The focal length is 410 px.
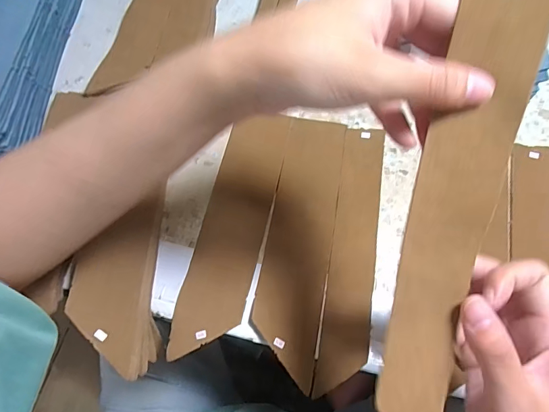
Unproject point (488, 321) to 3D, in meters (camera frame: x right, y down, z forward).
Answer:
(0.101, 0.055, 0.190)

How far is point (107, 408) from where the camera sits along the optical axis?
19.47 inches

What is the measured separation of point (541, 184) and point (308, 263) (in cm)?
23.0

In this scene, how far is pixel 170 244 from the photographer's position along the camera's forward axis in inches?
13.92

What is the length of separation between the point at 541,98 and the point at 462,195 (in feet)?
1.00

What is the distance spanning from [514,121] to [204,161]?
10.44 inches

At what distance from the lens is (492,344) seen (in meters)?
0.19

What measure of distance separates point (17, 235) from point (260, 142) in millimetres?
220

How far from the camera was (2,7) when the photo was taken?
363 millimetres

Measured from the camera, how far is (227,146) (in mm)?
387

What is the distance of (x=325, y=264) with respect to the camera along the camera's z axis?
343 mm

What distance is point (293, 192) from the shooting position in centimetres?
37.0

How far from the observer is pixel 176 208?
365 millimetres

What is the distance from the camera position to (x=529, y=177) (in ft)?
1.22

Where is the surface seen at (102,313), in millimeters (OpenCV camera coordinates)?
(-132, 82, 316)

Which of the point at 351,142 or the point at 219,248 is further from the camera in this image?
the point at 351,142

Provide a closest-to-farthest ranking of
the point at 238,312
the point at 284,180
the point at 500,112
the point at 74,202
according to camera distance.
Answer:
1. the point at 500,112
2. the point at 74,202
3. the point at 238,312
4. the point at 284,180

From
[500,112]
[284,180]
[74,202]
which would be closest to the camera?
[500,112]

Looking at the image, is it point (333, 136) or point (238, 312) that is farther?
point (333, 136)

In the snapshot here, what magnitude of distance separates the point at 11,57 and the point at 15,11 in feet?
0.16

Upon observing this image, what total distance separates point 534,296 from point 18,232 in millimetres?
277

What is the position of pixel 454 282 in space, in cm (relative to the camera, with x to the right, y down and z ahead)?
(8.9, 3.8, 19.9)
